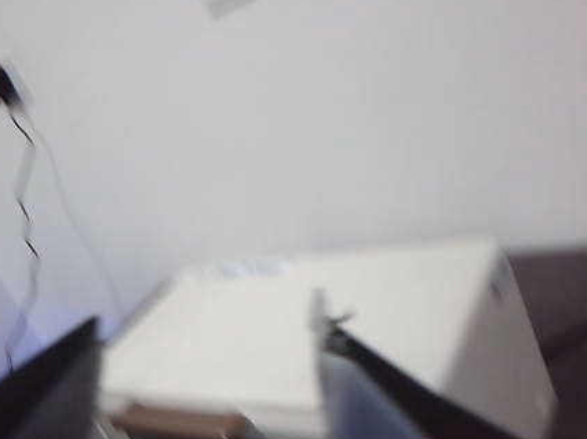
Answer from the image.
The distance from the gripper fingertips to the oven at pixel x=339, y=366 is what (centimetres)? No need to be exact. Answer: about 3 cm
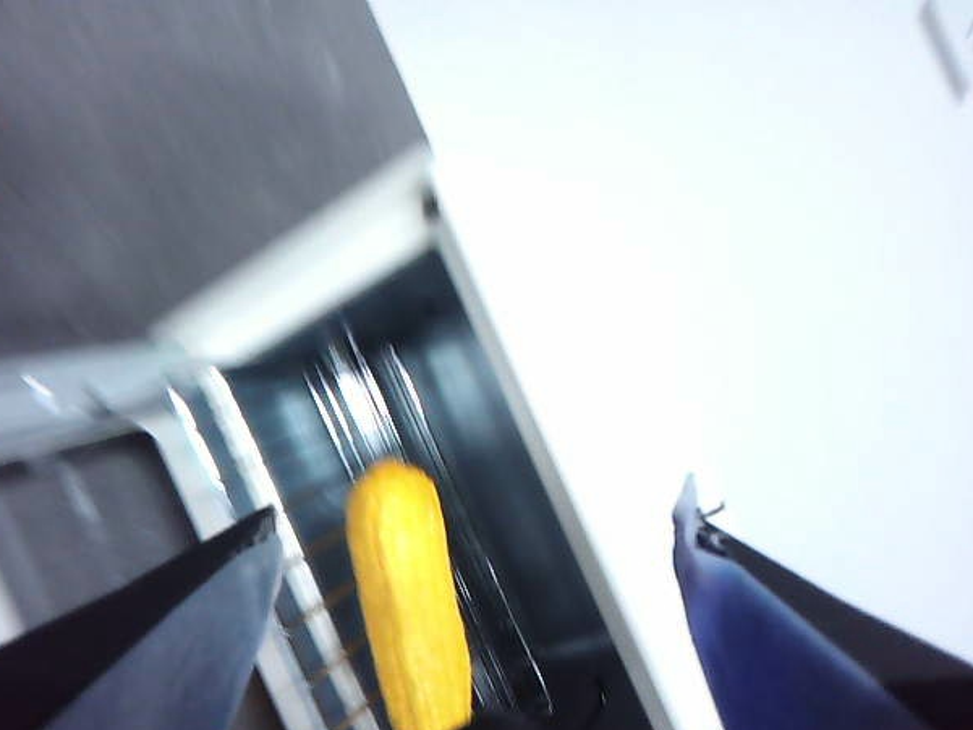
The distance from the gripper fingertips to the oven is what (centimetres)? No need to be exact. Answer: about 21 cm
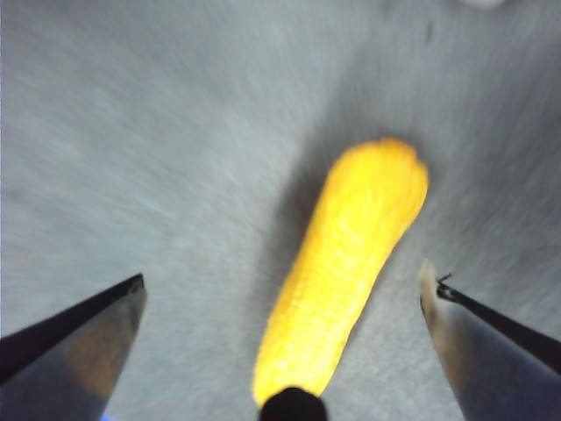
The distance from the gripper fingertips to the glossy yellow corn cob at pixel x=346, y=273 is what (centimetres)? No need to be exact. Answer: about 3 cm
